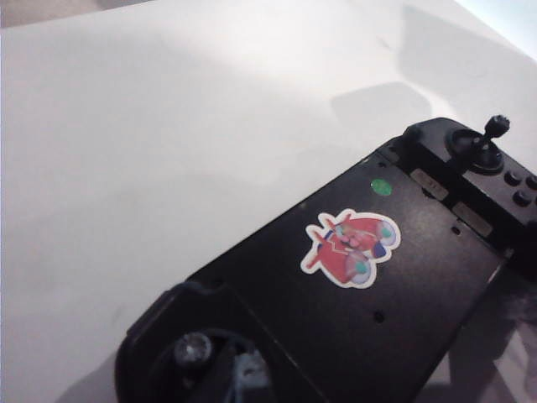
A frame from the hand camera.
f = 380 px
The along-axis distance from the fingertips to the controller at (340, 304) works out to 4 cm.
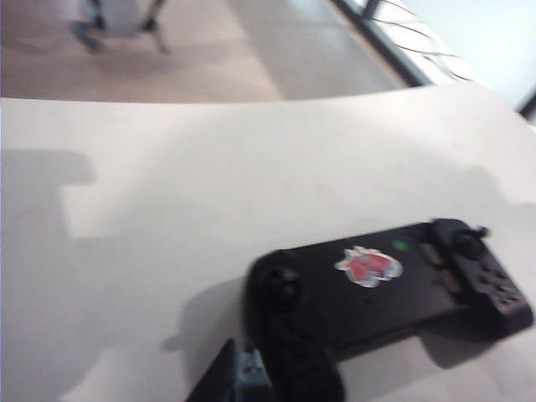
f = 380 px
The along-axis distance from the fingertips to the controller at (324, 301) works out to 13 cm.
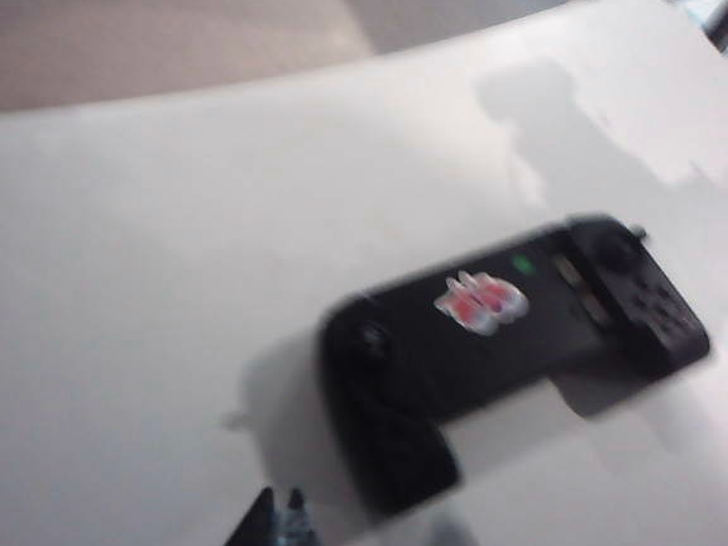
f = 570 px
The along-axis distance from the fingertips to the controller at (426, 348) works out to 19 cm.
